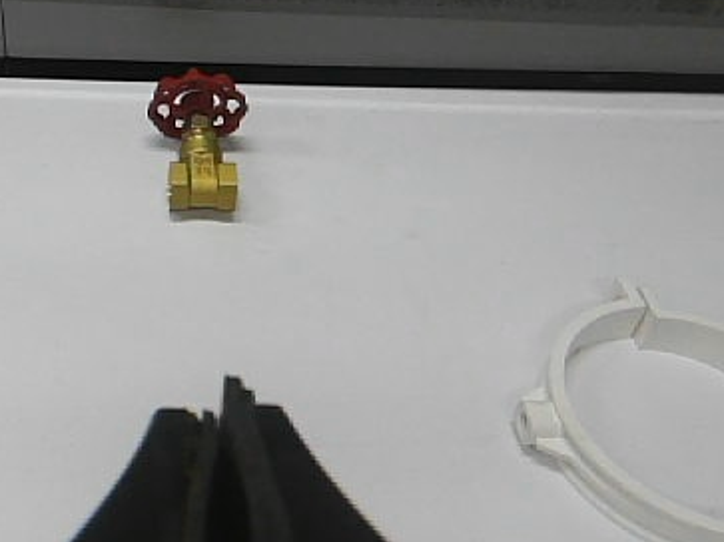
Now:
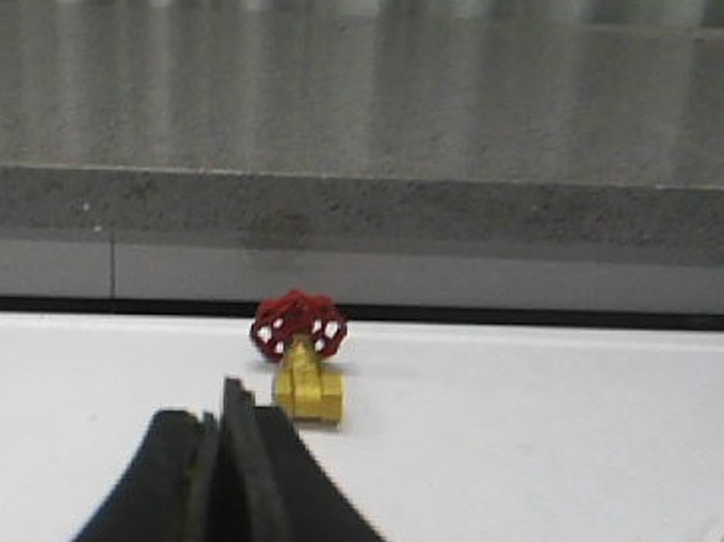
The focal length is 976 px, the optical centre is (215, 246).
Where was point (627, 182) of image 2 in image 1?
out of view
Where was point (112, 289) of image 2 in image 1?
[3, 49]
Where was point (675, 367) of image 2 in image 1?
[565, 135]
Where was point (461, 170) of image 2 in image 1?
out of view
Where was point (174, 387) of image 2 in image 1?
[72, 170]
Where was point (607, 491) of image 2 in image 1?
[480, 279]
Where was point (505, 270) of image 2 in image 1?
[414, 30]
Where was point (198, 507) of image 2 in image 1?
on the gripper
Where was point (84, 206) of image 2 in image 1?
out of view
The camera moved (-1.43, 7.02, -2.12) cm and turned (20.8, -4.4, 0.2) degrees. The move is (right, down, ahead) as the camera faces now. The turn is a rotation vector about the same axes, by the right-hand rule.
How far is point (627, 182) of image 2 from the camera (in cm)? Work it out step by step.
Match in image 1: out of view, so can't triangulate
Estimated depth: about 57.3 cm
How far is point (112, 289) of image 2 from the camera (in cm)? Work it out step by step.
Match in image 1: (3, 49)
Lens distortion: small
Corrected for the turn = (3, 49) rotated by (-20.8, 4.4, -0.2) degrees = (82, 408)
Shift in y = 408 - 289 = 119 px
Pixels from centre = 408 - 246 = 162 px
Depth = (focal length * move down - pixels from centre * move ahead) / shift = (976 * 7.02 - 162 * (-2.12)) / 119 = (6851.52 - (-343.44)) / 119 = 7194.96 / 119 = 60.5 cm
